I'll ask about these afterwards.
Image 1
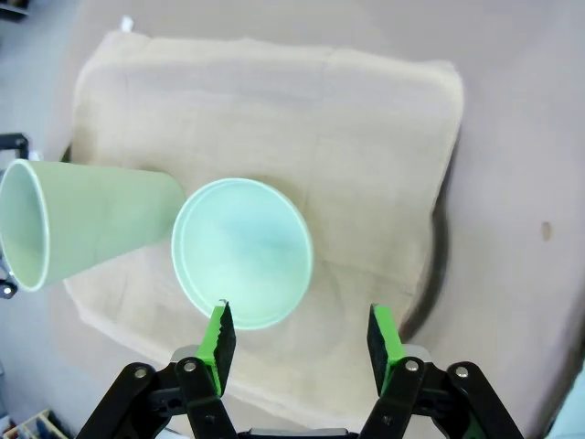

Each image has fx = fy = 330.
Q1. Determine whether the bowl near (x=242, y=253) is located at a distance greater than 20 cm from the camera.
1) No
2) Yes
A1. 2

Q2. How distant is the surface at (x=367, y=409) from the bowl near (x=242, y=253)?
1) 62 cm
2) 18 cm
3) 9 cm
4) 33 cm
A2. 2

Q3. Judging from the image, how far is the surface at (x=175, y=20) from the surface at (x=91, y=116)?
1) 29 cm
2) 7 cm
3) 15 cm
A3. 3

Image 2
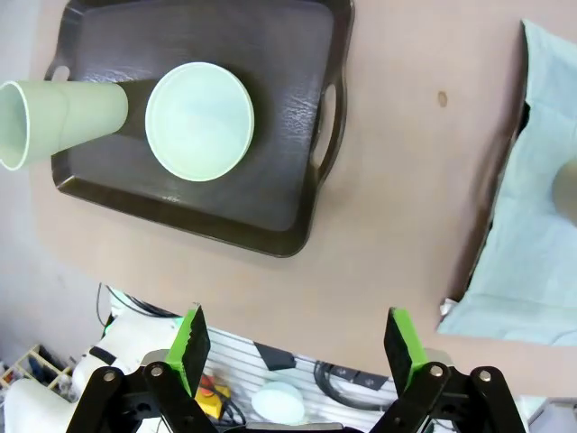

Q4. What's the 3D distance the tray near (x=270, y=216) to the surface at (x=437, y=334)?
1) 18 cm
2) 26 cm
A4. 2

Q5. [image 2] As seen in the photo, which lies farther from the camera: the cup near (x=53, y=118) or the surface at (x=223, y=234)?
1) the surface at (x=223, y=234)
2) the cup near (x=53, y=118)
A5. 1

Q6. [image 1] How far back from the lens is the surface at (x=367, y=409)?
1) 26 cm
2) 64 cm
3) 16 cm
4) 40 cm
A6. 1

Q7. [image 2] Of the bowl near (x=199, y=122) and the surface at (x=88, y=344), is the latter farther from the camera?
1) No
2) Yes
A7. 2

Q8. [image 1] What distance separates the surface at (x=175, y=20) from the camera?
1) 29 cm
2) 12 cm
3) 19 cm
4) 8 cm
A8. 1

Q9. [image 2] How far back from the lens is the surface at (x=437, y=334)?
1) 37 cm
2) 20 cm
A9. 1

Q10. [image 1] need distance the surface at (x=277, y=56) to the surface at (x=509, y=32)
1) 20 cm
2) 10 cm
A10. 1

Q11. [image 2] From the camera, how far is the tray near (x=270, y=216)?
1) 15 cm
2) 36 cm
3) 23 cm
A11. 2

